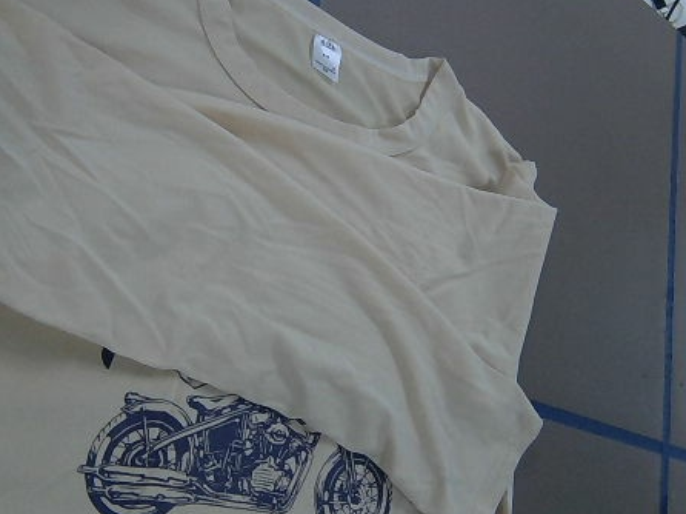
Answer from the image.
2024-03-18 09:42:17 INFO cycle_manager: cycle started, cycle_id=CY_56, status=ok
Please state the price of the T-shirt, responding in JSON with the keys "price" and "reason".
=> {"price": null, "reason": "The price cannot be determined from the photo."}
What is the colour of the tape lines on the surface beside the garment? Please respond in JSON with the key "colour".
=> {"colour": "blue"}
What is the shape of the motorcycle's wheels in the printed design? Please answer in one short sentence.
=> The wheels are round.
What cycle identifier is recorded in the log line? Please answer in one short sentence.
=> The recorded cycle identifier is CY_56.
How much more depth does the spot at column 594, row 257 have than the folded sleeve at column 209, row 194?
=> 0.203 m
